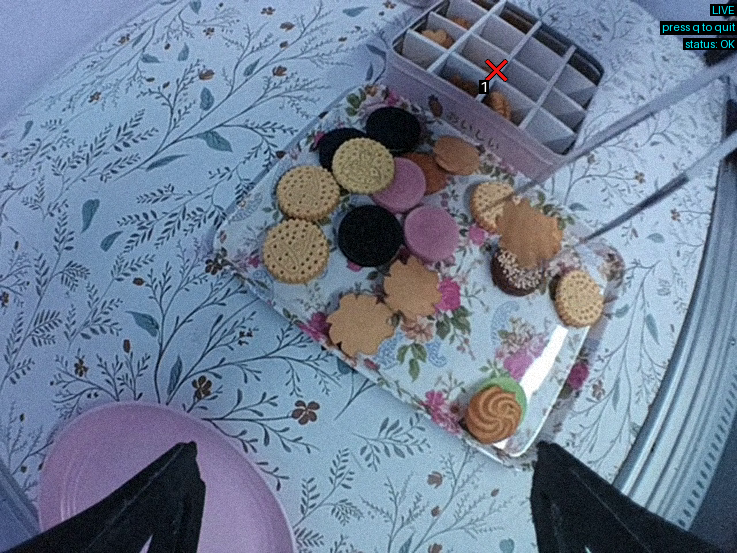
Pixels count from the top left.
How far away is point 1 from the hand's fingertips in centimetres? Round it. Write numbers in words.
Thirty-three centimetres
